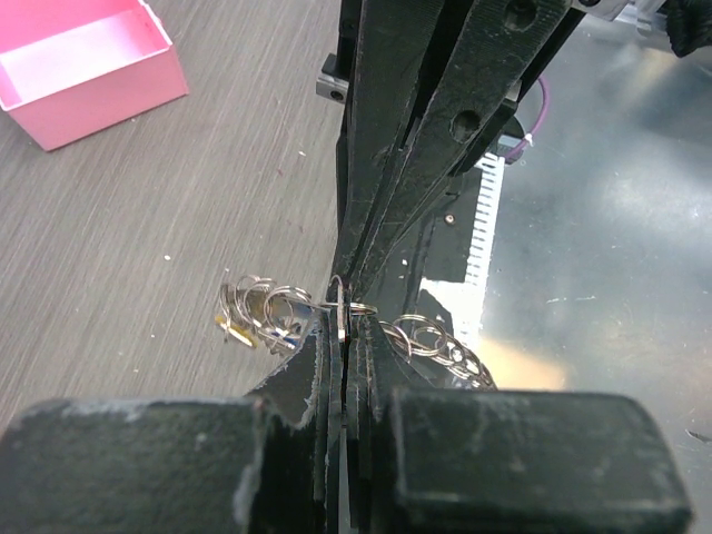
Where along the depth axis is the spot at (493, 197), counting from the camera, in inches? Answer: 20 inches
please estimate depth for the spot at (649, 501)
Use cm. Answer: 3 centimetres
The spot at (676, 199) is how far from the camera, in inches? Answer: 21 inches
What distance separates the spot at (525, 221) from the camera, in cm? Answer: 50 centimetres
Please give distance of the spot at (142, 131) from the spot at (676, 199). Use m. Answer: 0.64 metres
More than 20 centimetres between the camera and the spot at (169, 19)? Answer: Yep
